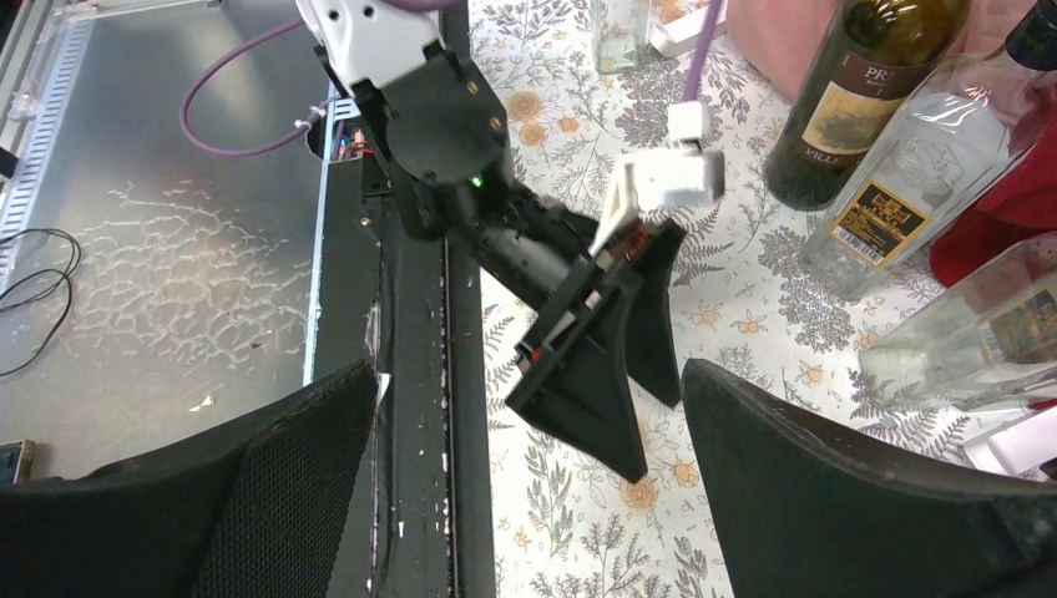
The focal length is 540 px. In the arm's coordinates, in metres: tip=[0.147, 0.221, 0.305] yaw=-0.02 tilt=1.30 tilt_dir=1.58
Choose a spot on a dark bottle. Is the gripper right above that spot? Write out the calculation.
Dark bottle: at (890, 36)
Going straight down, the gripper lands at: (575, 484)
Gap right in the picture ≈ 0.212 m
Gap up in the picture ≈ 0.243 m
Picture right, in the arm's axes = (cos(yaw), sin(yaw)) = (cos(-0.02), sin(-0.02)) = (1.000, -0.020)
Picture up, in the arm's axes = (-sin(yaw), cos(yaw)) = (0.020, 1.000)
Move = gap right × picture right + gap up × picture up = 0.212 × (1.000, -0.020) + 0.243 × (0.020, 1.000) = (0.217, 0.239) m
New position = tip + move = (0.147, 0.221) + (0.217, 0.239) = (0.364, 0.460) m
Length of the move = √(0.217² + 0.239²) = 0.323 m
Lined up (within 0.02 m)? 0.323 ≥ 0.02, so no
